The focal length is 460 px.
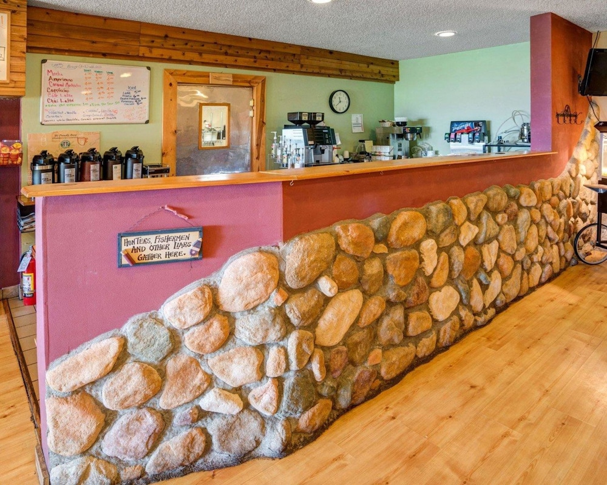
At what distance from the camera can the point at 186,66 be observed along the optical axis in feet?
14.0

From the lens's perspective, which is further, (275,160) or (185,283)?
(275,160)

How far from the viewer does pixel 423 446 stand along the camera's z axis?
6.31 feet

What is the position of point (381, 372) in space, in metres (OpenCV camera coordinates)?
(0.39, 0.66, 2.31)

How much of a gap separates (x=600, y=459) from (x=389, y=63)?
522 cm

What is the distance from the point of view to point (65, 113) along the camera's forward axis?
368 centimetres

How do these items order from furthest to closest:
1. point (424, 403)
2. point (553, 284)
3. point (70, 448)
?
point (553, 284) → point (424, 403) → point (70, 448)

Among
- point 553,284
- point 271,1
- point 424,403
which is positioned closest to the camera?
point 424,403

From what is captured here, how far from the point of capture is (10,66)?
10.4 ft

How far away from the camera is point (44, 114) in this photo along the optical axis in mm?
3590

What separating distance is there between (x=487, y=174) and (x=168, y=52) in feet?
9.58

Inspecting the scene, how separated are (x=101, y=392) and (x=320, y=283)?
0.93 m

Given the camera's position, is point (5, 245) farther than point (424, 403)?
Yes

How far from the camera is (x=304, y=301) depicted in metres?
1.89

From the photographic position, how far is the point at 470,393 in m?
2.32

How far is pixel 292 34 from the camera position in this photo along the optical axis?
440cm

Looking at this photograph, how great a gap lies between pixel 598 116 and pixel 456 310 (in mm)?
3001

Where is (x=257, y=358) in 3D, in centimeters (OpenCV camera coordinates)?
(-18, 46, 180)

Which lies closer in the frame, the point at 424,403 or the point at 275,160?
the point at 424,403

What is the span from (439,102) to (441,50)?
66 centimetres

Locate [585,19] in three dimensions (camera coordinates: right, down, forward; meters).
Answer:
(2.36, -1.87, 3.82)

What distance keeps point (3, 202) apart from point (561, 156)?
473 cm

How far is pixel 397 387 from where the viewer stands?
2.37 meters
